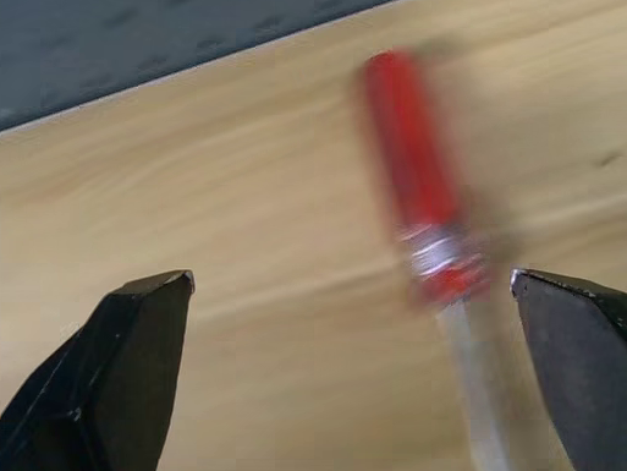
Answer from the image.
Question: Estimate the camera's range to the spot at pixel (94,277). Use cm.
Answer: 20.0 centimeters

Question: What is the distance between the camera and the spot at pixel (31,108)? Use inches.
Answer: 9.3 inches

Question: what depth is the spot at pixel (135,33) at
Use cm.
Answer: 21.1 centimeters

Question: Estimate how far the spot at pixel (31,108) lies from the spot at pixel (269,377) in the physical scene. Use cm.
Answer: 17.8 centimeters

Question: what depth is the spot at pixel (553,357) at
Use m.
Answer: 0.088 meters

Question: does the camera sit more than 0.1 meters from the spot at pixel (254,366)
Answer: yes

